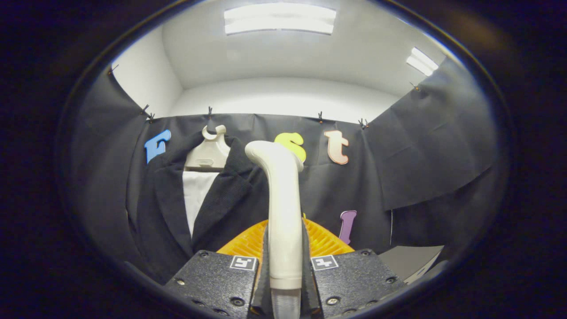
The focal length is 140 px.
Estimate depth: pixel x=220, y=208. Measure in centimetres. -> approximately 21.6 centimetres
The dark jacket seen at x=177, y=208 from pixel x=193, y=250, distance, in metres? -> approximately 0.099 metres
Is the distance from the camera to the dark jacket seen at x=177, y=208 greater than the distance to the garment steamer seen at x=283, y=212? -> yes
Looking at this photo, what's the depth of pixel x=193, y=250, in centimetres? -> approximately 16.0 centimetres
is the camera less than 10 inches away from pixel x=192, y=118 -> no
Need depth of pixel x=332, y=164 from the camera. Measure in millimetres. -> approximately 850 millimetres
